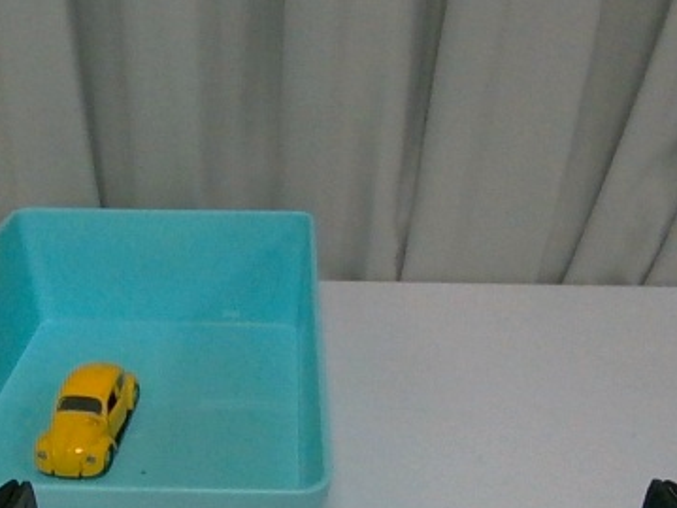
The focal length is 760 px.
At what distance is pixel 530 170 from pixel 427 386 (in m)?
0.201

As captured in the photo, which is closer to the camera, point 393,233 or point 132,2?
point 132,2

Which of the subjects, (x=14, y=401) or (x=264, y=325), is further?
(x=264, y=325)

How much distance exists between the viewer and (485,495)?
46.4 centimetres

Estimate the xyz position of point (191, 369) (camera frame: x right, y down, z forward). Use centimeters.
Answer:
(-11.2, 8.7, 56.1)

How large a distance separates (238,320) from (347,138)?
0.170m

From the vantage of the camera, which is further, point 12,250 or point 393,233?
point 393,233

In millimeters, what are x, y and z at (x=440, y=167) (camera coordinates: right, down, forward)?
(82, -70, 637)

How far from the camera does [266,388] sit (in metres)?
0.548

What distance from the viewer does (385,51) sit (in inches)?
23.11

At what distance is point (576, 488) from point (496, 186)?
26.5cm

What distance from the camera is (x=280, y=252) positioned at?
1.910 ft

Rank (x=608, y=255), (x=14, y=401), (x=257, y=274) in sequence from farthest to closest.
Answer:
(x=608, y=255), (x=257, y=274), (x=14, y=401)

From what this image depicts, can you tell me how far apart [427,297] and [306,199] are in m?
0.156

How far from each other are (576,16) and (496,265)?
21.2cm

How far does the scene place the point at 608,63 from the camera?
62.4cm

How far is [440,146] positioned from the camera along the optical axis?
0.629 meters

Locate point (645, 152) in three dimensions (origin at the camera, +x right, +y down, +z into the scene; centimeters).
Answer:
(24.6, -8.1, 64.5)

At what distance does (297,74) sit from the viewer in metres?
0.592

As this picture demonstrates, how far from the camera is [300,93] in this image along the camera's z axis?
599 mm

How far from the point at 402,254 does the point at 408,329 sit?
71 millimetres

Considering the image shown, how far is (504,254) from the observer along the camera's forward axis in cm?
67.6

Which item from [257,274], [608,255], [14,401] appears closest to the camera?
[14,401]
